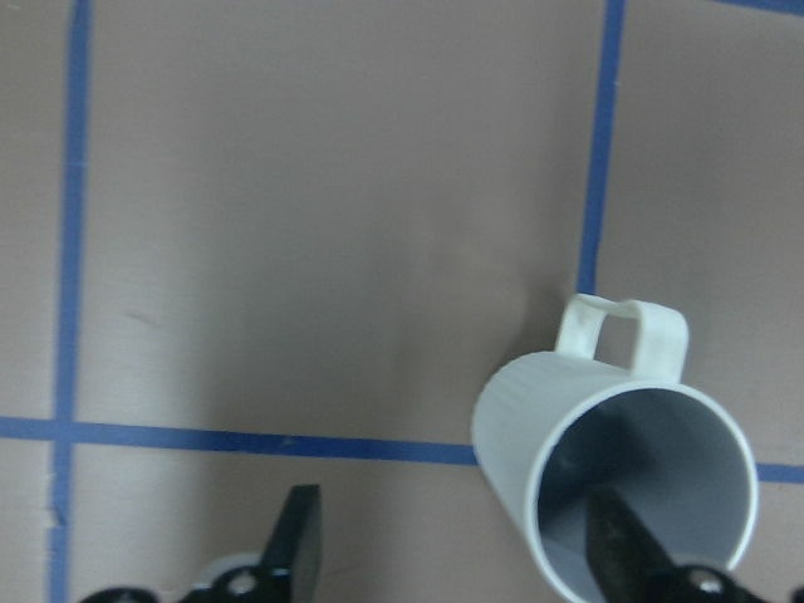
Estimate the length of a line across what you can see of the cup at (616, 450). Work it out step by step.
Real size ≈ 9.6 cm
Edge pixels: (505, 507), (713, 401)
Size in the image = √((713 - 505)² + (507 - 401)²) = 233 px
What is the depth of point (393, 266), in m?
0.296
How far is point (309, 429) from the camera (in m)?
0.299
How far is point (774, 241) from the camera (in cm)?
31.4
